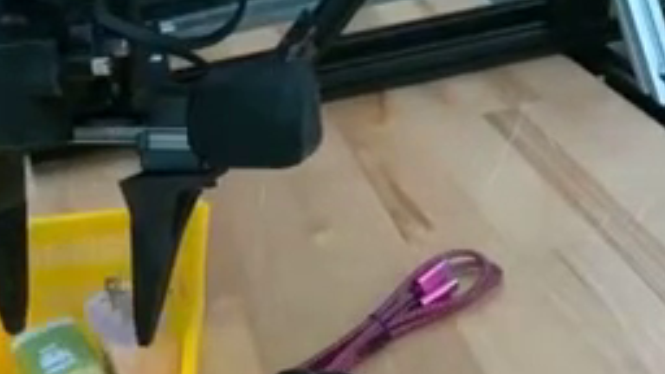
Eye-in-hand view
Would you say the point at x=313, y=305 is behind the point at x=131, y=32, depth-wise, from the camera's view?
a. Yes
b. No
a.

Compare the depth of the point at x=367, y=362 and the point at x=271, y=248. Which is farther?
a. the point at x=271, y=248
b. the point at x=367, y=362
a.

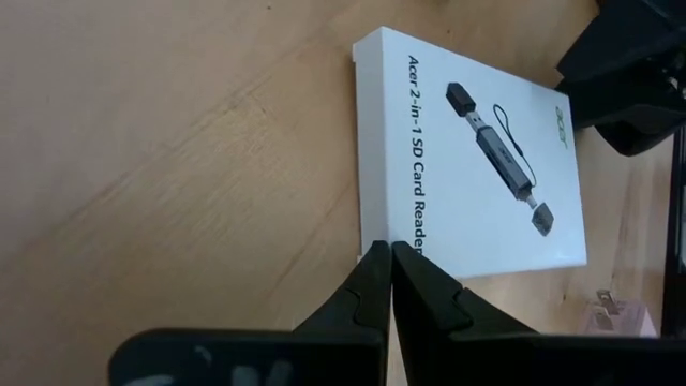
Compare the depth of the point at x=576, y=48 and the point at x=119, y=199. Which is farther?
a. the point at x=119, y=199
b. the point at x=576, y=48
b.

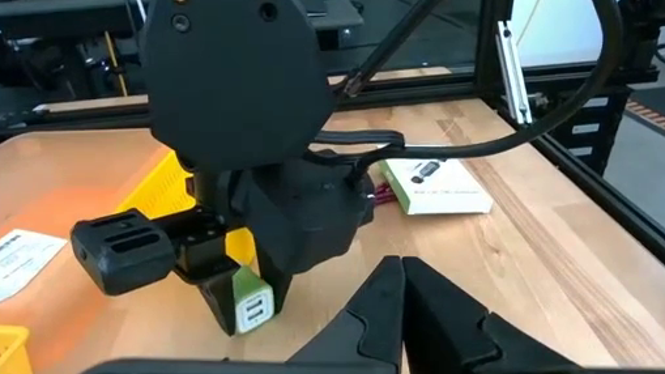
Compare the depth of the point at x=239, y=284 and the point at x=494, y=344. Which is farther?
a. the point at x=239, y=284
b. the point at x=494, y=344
a.

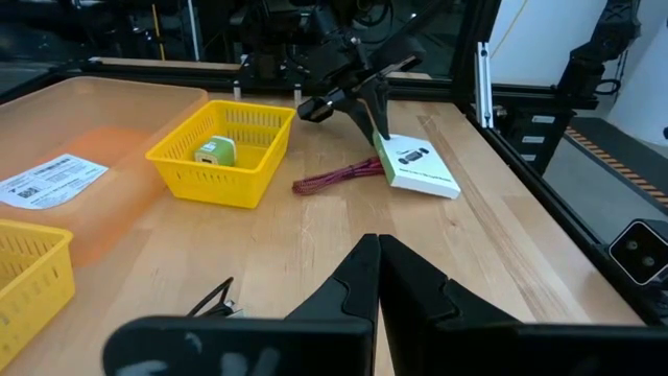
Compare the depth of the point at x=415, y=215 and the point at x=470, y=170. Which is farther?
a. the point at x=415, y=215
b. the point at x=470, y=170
b.

